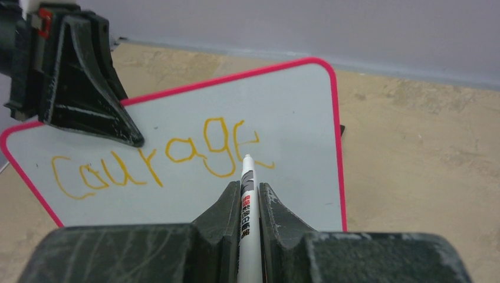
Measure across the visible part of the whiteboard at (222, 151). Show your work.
Physical size: about 35.4 cm
Opposite edges: (14, 166), (340, 143)
Apparent size = sqrt((340 - 14)^2 + (166 - 143)^2) = 327 px
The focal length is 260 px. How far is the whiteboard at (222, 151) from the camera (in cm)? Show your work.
Distance from the camera = focal length * physical size / apparent size = 260 * 35.4 / 327 = 28.1 cm
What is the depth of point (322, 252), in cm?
3.4
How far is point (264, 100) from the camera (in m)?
0.259
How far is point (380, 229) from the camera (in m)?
0.391
